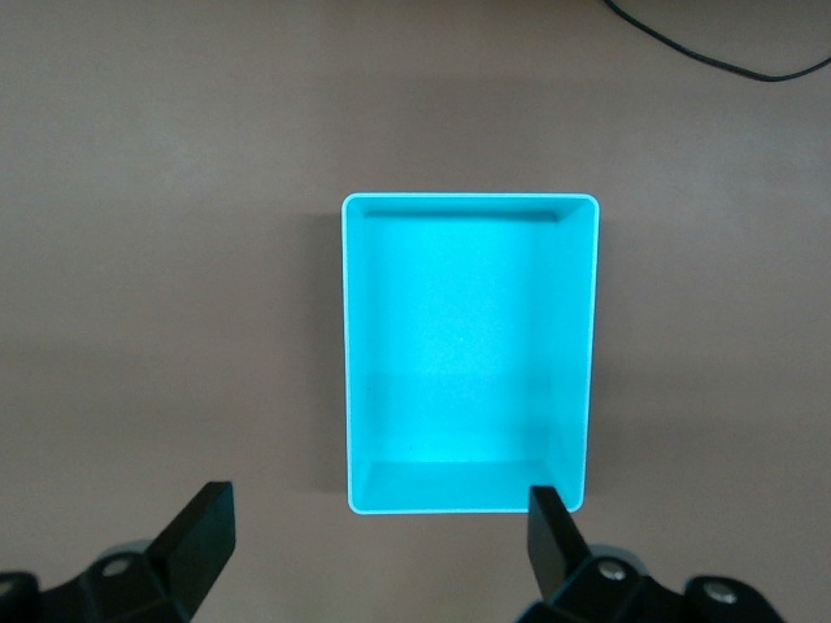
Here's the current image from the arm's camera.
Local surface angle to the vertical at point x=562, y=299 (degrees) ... 10
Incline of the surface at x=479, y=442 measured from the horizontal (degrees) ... 1
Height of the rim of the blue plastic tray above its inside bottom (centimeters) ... 10.1
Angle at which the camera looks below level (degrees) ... 82
